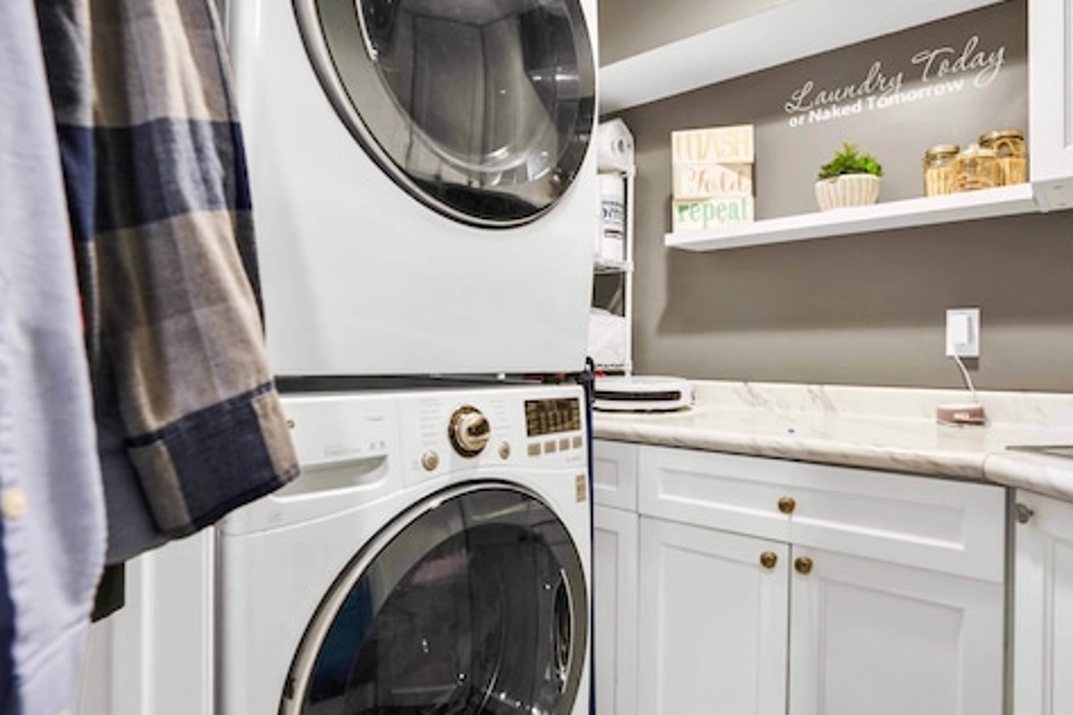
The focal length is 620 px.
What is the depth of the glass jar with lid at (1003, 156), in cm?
149.1
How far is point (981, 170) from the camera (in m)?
1.502
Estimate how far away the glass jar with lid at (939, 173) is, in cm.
158.4
